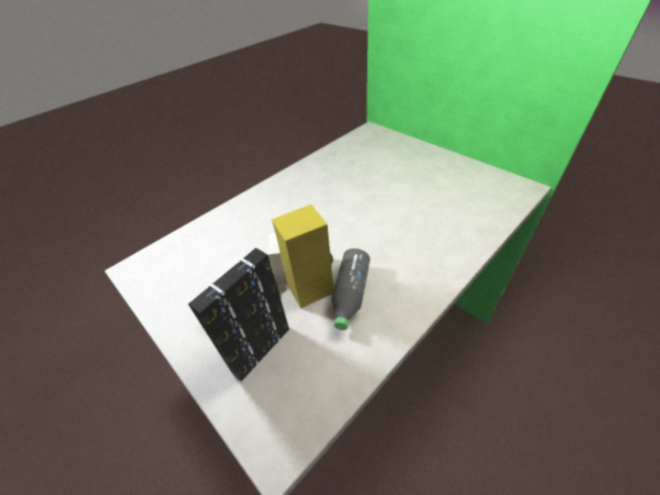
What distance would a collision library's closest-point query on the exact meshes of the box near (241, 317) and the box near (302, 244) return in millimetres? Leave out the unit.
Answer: 55
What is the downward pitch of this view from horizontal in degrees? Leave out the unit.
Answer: 46
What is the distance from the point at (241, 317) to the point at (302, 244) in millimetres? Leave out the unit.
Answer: 177
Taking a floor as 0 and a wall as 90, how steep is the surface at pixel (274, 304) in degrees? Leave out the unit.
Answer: 90
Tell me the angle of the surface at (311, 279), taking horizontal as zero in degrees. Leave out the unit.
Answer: 90
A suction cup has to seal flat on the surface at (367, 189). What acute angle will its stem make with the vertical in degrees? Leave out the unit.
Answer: 0
